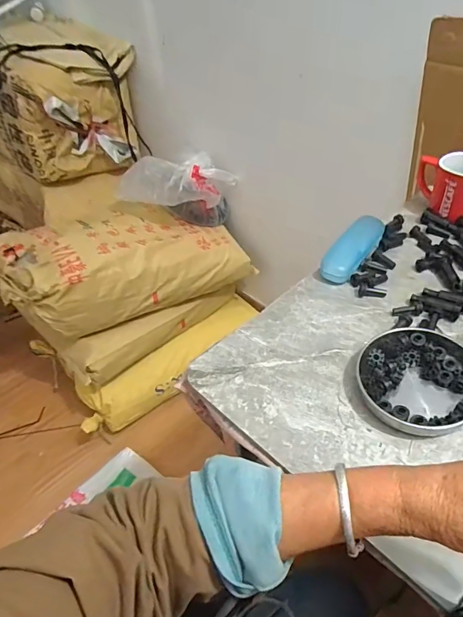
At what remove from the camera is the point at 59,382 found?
1.497 metres

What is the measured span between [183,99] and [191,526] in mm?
1460

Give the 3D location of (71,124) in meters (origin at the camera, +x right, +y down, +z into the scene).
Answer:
(-0.466, -0.534, 1.369)

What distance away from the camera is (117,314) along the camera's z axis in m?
1.200

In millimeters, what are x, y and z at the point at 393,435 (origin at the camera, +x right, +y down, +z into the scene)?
(177, 139, 444)

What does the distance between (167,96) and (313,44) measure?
47.9cm

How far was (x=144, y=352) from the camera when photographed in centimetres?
132.0

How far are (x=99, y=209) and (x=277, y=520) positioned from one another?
4.776 ft

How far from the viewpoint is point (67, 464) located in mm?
1398

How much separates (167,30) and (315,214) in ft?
2.326

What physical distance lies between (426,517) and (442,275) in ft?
1.525

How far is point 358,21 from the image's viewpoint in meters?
1.257

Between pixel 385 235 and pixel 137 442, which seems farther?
pixel 137 442

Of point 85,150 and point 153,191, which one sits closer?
point 153,191

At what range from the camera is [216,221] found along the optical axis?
137.6 cm

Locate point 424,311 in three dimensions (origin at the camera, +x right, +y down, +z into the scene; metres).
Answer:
(0.260, 0.005, 0.558)

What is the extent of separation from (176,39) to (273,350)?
117.2cm

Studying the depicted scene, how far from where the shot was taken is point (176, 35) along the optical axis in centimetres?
134.3

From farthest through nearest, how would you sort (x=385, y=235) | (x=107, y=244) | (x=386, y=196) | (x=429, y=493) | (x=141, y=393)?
(x=386, y=196), (x=141, y=393), (x=107, y=244), (x=385, y=235), (x=429, y=493)

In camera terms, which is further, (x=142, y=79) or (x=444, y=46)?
(x=142, y=79)

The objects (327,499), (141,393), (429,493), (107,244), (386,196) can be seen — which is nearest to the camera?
(429,493)

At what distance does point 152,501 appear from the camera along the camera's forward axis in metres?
0.284

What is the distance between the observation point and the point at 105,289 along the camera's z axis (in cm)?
113.1
